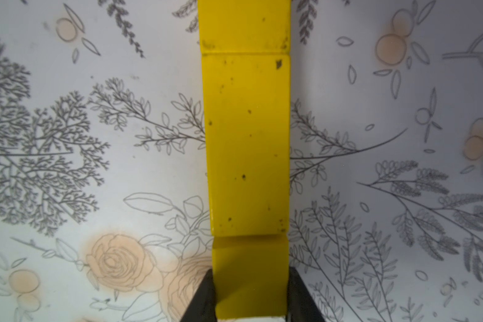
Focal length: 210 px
1. How far are the pincers' tips from the matte yellow rectangular brick seen at (250, 257)? Roughly is fine.
around 2 centimeters
